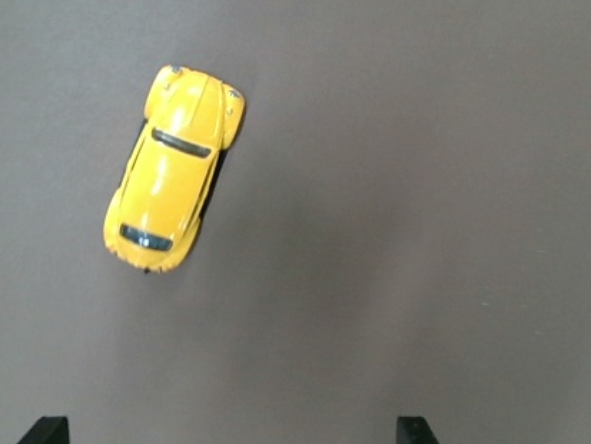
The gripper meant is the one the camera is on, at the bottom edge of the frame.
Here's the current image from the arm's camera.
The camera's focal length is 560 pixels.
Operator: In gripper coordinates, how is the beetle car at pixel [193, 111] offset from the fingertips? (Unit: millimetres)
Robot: Left 26 mm / up 104 mm / forward 115 mm
